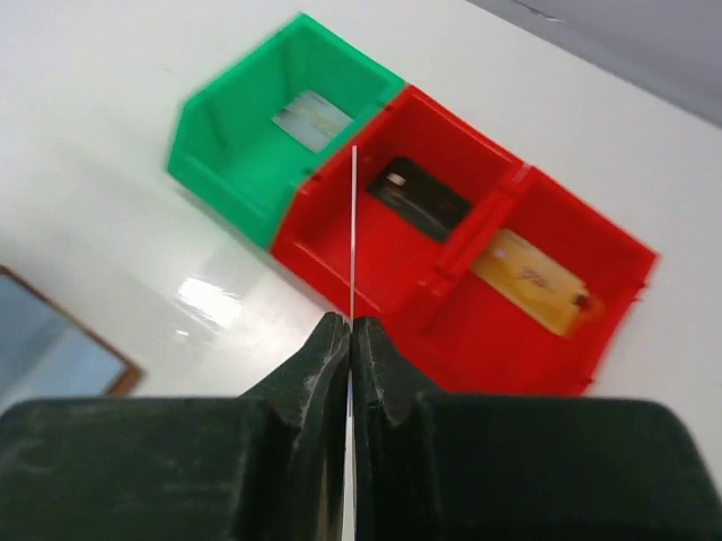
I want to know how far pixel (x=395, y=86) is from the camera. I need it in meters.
0.366 m
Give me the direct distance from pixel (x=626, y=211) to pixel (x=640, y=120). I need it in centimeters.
12.4 cm
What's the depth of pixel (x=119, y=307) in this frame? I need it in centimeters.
35.5 cm
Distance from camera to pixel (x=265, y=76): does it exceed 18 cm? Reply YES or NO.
YES
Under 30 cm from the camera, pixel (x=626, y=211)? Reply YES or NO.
NO
